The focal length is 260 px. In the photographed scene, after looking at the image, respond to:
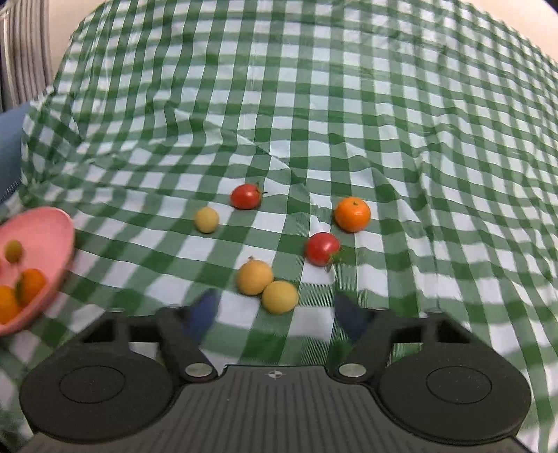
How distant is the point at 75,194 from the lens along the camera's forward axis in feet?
1.014

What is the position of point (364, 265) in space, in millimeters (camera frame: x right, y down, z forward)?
(81, 30, 233)

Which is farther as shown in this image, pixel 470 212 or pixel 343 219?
pixel 470 212

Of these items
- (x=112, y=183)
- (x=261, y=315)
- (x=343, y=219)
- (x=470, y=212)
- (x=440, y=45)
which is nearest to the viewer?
(x=261, y=315)

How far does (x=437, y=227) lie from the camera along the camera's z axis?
277 mm

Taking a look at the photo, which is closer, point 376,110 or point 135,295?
point 135,295

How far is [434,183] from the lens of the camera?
0.328 m

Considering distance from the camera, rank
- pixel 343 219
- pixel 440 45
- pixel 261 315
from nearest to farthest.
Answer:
pixel 261 315, pixel 343 219, pixel 440 45

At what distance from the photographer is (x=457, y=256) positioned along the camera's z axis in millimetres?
242

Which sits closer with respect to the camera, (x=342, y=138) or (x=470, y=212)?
(x=470, y=212)

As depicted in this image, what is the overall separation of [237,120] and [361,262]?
32.2cm

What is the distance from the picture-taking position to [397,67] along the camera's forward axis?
40.1 centimetres

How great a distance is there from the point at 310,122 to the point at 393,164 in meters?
0.154

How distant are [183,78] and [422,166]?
45.4 centimetres

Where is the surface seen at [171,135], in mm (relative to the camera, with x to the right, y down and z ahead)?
(-190, -178, 423)

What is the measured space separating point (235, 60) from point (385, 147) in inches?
12.66

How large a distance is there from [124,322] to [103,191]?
12.81 inches

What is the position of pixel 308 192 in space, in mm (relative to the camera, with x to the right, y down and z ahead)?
(39, -49, 315)

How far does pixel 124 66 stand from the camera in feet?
1.377

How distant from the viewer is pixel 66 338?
0.151 metres

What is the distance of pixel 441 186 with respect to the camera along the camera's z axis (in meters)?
0.329

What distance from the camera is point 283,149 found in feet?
1.264

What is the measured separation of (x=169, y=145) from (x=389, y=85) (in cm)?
42.1
